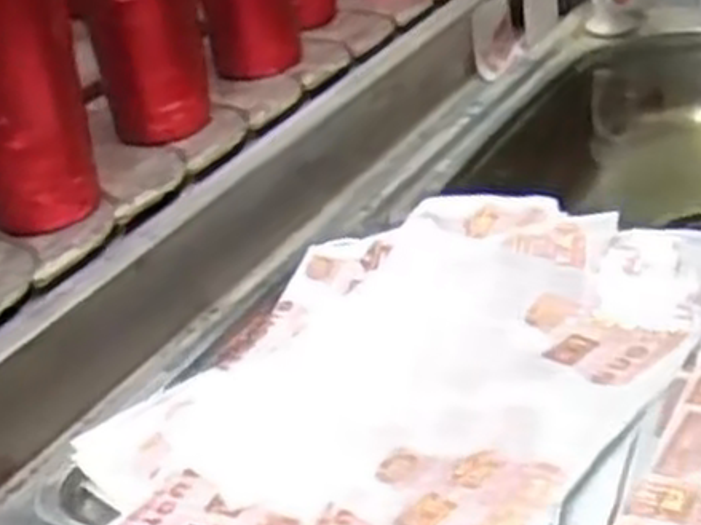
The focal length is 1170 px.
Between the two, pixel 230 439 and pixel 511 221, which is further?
pixel 511 221

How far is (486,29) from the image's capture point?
1.091 m

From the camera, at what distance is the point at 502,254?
0.661 m

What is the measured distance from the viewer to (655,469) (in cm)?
51.1

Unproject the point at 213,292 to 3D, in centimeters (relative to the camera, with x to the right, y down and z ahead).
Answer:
(-9.1, 2.0, 77.1)

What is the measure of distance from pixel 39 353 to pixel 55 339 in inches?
0.53

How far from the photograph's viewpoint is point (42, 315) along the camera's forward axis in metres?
0.629

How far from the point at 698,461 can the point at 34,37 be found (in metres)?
0.446

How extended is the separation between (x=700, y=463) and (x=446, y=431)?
109mm

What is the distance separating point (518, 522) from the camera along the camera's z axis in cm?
49.1

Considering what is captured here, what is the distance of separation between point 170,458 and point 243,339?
10.7 cm

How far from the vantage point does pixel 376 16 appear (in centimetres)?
107.8

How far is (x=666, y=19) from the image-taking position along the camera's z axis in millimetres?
1097

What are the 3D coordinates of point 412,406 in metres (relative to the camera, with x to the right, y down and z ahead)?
(0.029, 0.069, 0.568)

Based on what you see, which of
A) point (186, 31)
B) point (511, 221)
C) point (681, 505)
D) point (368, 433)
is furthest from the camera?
point (186, 31)

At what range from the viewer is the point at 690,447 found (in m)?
0.523

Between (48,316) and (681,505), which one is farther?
(48,316)

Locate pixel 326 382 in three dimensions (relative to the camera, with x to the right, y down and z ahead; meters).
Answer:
(-0.012, 0.061, 0.598)

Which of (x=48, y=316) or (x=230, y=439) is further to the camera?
(x=48, y=316)

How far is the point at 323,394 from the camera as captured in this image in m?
0.588

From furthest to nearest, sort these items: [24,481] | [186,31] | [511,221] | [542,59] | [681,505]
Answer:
[542,59] → [186,31] → [511,221] → [24,481] → [681,505]

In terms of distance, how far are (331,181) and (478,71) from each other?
1.013 ft
